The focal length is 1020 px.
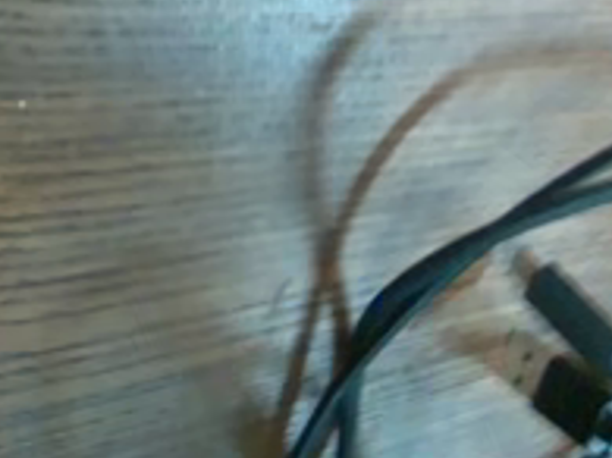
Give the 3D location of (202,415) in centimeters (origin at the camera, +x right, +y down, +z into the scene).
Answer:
(-1.9, 3.4, 18.6)

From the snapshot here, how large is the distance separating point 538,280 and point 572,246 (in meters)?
0.014

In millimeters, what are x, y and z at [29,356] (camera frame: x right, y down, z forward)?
(-43, 20, 155)

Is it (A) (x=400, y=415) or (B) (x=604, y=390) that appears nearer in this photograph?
(A) (x=400, y=415)

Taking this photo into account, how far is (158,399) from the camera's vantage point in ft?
0.580

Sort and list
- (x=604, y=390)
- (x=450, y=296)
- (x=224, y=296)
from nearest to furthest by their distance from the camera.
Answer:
1. (x=224, y=296)
2. (x=450, y=296)
3. (x=604, y=390)

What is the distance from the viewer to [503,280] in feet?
0.766

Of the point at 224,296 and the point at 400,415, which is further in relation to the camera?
the point at 400,415

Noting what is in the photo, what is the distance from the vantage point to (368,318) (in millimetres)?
206

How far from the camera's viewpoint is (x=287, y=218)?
18.2cm

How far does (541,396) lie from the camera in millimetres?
258

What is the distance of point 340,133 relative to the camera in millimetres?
183

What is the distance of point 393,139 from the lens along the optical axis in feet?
0.632

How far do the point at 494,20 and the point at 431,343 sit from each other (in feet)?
0.226

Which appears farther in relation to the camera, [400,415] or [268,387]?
[400,415]

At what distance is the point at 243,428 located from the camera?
194 mm

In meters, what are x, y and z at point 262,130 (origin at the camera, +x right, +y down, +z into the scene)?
(-0.008, -0.016, 0.170)

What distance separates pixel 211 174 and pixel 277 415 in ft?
0.187

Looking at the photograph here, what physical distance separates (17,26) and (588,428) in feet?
0.596

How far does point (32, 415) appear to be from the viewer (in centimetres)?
15.9

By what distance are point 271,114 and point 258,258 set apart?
2.7 cm

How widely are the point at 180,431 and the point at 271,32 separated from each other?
2.86 inches

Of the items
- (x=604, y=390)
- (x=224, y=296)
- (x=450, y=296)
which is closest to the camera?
(x=224, y=296)
